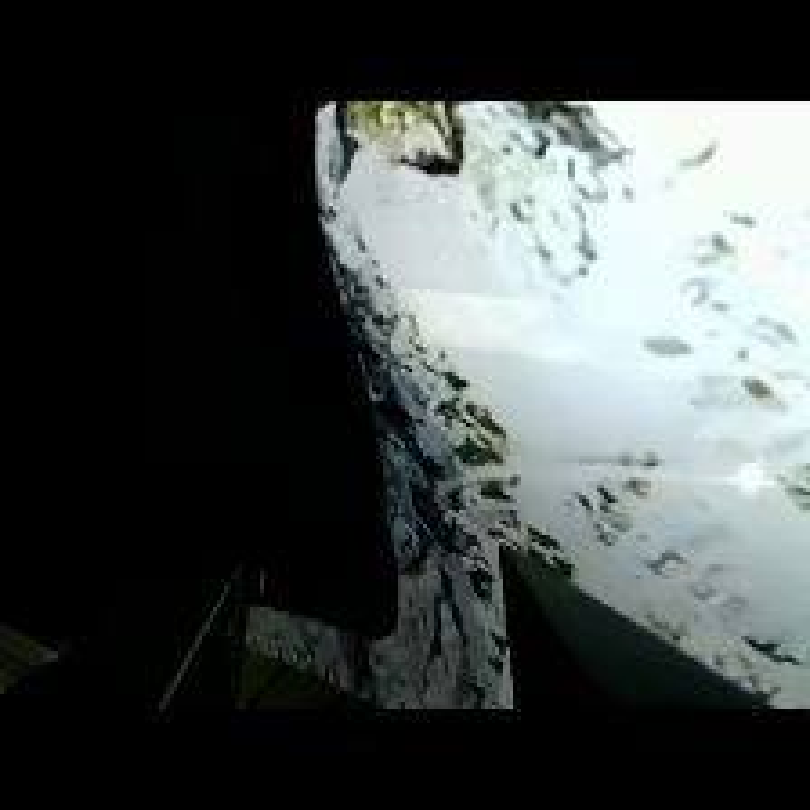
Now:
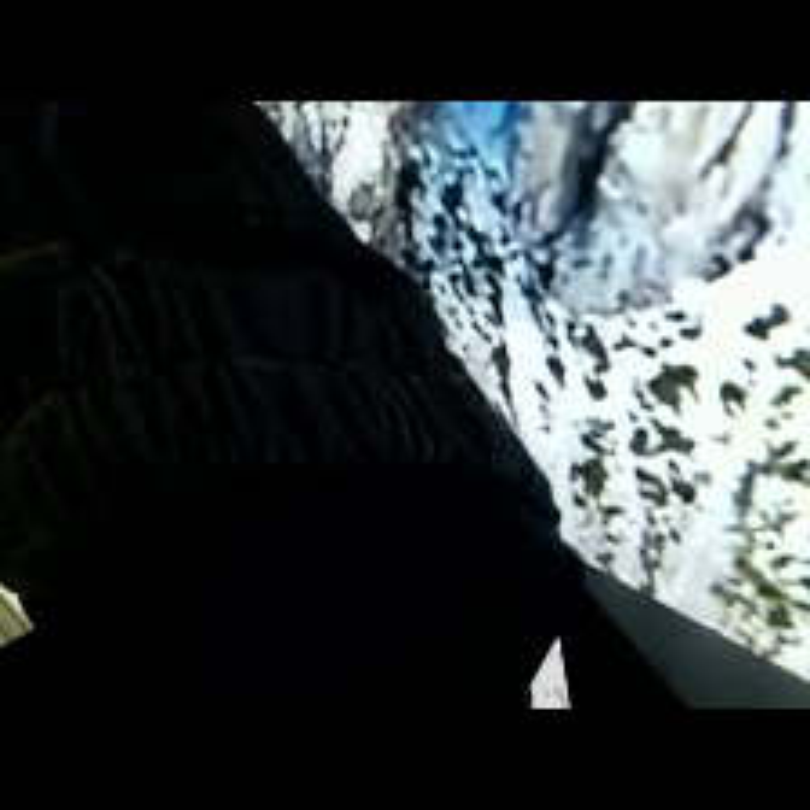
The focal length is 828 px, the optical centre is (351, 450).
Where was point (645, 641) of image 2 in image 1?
on the gripper
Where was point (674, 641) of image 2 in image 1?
on the gripper
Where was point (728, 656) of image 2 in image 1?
on the gripper
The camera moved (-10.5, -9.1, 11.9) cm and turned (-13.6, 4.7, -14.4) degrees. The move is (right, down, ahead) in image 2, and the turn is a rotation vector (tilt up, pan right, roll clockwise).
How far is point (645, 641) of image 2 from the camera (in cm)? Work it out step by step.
Same point in image 1: it moves with the camera, so can't triangulate
Depth by eye ≈ 11.9 cm
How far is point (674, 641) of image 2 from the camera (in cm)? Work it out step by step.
Same point in image 1: it moves with the camera, so can't triangulate
Depth by eye ≈ 11.5 cm
